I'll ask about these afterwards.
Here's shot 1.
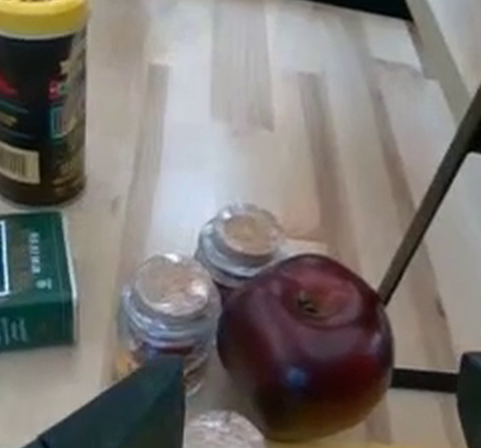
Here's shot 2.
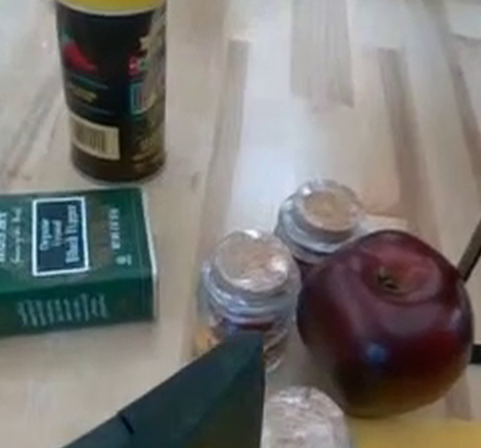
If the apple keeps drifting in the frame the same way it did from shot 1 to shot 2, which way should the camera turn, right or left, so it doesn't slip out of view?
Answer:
Right
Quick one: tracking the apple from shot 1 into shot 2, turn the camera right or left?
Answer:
Right
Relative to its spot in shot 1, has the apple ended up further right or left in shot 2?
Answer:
Right
